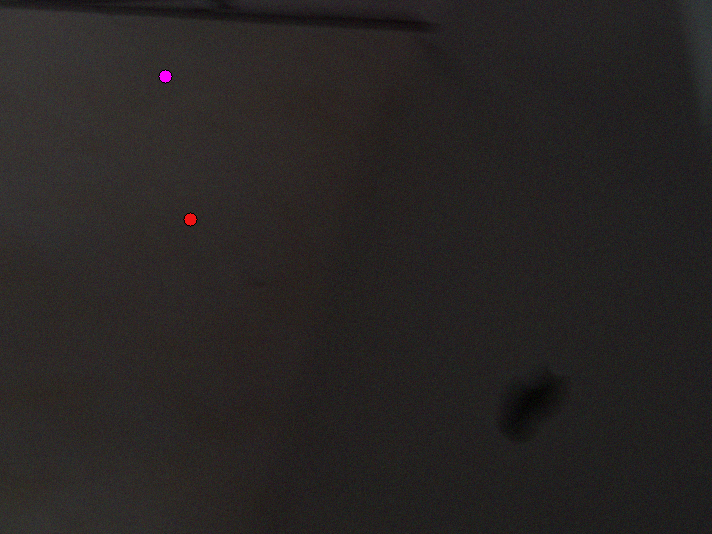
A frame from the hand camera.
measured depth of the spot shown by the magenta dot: 62cm
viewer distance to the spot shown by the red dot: 55cm
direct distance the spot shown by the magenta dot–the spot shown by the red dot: 15cm
